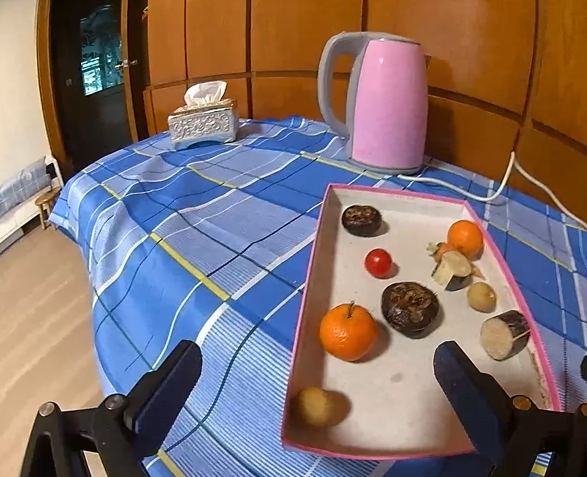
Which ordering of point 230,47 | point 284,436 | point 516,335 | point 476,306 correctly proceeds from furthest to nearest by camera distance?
point 230,47 > point 476,306 > point 516,335 > point 284,436

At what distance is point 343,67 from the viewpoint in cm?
56.1

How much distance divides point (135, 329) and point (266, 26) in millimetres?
788

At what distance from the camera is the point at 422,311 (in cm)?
17.8

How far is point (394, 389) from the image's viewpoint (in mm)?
153

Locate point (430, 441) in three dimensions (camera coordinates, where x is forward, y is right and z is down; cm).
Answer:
(11.9, 8.1, 12.2)

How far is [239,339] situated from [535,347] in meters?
0.230

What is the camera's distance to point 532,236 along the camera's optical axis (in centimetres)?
30.2

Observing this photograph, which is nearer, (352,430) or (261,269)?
(352,430)

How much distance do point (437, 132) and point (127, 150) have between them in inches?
31.88

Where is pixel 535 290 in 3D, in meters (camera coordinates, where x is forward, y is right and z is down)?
(0.220, 0.268, 0.052)

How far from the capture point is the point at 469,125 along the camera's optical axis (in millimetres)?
450

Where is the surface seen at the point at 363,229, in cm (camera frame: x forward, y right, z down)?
(28.4, 7.2, -1.0)

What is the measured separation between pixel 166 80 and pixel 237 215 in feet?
3.520

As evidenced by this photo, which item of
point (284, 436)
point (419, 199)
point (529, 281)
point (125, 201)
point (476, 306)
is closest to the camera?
point (284, 436)

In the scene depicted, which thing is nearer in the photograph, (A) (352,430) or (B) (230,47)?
(A) (352,430)

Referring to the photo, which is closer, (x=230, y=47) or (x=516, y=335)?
(x=516, y=335)

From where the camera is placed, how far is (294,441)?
12.0 cm

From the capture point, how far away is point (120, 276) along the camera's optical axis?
28.6cm

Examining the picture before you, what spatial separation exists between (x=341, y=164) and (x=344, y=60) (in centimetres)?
31.1

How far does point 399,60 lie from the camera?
0.334 meters

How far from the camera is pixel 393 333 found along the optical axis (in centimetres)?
18.9

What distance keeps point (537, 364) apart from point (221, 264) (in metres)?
0.289
